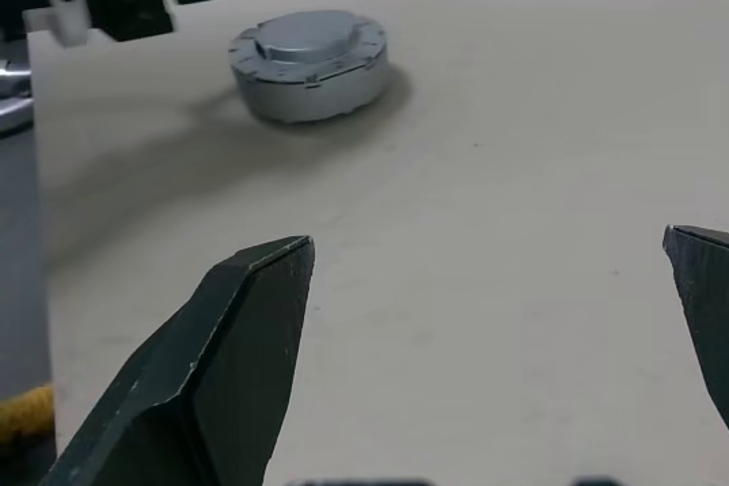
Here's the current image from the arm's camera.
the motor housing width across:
3.4 in
